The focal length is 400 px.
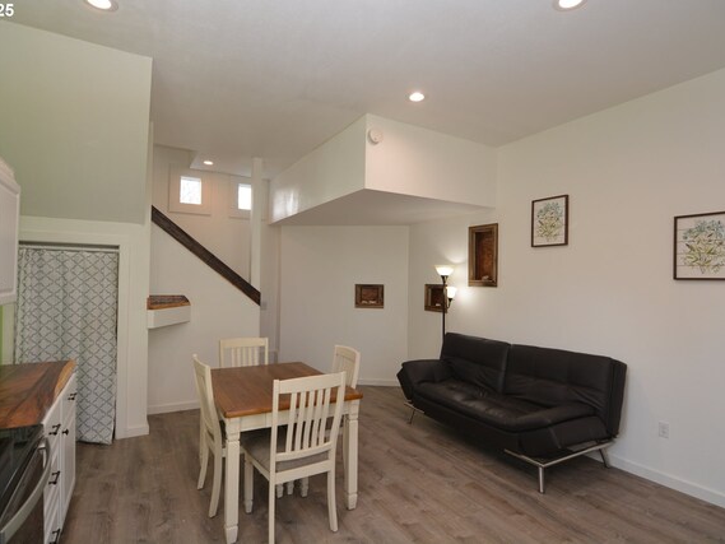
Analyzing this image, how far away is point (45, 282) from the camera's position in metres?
3.31

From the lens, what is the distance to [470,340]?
13.9ft

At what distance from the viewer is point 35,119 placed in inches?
106

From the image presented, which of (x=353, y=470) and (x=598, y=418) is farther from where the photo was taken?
(x=598, y=418)

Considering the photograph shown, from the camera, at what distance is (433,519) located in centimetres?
249

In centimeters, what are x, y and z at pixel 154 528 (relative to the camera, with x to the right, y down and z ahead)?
(-122, 151, 234)

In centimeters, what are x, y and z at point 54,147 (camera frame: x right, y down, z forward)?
(-221, -90, 285)

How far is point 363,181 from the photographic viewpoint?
349 cm

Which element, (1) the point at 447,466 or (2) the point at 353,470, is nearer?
(2) the point at 353,470

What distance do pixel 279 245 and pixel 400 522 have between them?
4431 millimetres

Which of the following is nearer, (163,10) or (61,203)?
(163,10)

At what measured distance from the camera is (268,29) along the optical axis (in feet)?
7.73

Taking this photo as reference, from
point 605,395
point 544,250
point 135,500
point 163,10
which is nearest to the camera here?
point 163,10

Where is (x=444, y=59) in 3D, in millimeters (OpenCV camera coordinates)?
(540, -1409, 2626)

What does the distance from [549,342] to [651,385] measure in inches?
33.9

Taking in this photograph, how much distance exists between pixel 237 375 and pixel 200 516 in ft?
2.91

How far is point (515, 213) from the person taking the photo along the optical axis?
4111 mm

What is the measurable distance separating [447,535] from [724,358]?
2.20 m

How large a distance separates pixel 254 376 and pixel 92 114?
2.16 metres

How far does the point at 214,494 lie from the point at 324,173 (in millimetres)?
3048

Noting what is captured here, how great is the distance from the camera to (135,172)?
10.4 feet

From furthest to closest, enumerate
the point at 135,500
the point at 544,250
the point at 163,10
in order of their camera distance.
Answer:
1. the point at 544,250
2. the point at 135,500
3. the point at 163,10

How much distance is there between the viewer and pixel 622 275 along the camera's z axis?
3233mm
